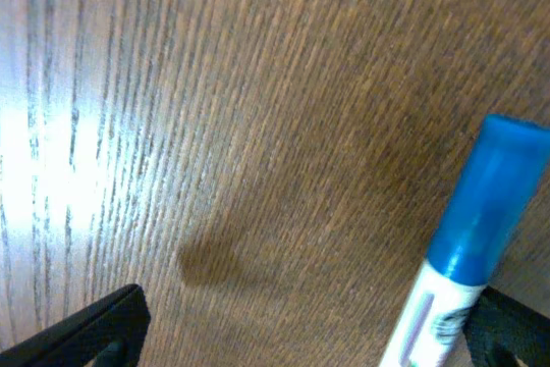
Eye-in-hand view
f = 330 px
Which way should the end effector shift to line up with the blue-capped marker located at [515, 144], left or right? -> right
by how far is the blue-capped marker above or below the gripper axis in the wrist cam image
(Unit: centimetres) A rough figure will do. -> up by 5 centimetres
